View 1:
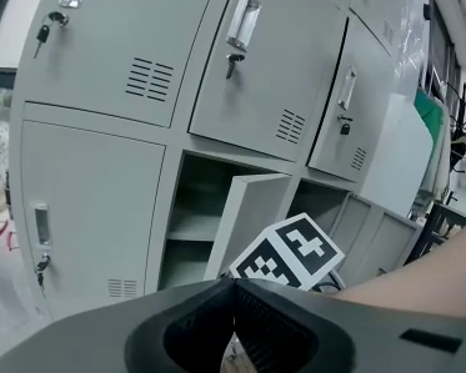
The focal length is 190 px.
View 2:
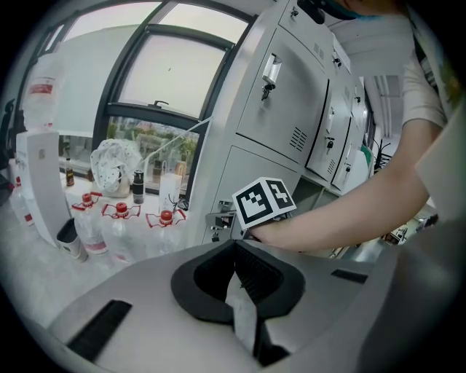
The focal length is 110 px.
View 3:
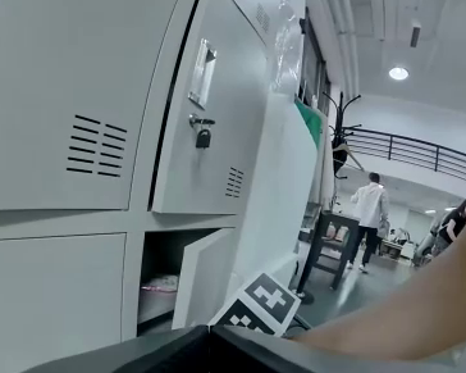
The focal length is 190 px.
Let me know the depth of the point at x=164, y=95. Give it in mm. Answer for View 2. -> 645 mm
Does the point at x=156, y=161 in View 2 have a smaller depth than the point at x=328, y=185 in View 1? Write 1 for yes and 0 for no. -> 0
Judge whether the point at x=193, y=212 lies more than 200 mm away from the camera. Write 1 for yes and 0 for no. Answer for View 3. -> 1
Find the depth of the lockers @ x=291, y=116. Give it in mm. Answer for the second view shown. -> 275 mm
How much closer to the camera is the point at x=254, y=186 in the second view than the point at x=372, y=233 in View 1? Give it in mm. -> 286 mm
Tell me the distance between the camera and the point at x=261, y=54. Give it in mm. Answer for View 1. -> 302 mm
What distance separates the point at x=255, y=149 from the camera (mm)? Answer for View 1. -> 372 mm
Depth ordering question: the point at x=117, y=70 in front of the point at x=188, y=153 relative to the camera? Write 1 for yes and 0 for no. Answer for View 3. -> 1
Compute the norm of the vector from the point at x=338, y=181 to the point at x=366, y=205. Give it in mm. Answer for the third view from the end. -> 120 mm
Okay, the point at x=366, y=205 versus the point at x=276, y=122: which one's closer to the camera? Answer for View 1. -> the point at x=276, y=122
